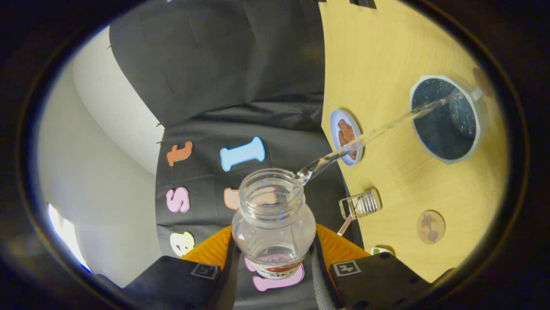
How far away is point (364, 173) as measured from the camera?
432 millimetres

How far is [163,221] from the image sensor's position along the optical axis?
84.7cm

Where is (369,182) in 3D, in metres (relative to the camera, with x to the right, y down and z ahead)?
(0.275, 0.089, 0.404)

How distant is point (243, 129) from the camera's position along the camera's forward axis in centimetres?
106.3

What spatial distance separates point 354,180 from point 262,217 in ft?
1.700

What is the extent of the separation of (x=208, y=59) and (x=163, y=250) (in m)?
1.541

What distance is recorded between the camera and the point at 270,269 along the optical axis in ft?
0.323

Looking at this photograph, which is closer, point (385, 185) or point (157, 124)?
point (385, 185)

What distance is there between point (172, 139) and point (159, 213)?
746 millimetres

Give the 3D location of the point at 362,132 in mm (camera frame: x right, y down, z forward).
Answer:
(237, -72, 388)

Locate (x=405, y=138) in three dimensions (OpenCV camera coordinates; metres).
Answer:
(0.242, -0.039, 0.224)

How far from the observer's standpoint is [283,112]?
42.05 inches

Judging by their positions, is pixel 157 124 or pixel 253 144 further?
pixel 157 124

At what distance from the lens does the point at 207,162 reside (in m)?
1.006

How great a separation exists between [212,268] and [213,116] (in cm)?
129.1

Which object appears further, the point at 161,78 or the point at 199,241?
the point at 161,78

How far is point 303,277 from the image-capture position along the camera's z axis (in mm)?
538

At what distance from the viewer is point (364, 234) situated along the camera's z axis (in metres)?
0.449

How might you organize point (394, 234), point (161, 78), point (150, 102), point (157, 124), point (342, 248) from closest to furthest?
point (342, 248) → point (394, 234) → point (161, 78) → point (150, 102) → point (157, 124)

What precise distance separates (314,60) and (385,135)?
33.36 inches

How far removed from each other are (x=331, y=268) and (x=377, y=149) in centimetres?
36.0

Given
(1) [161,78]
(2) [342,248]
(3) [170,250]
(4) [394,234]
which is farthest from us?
(1) [161,78]

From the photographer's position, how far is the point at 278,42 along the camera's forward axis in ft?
2.405
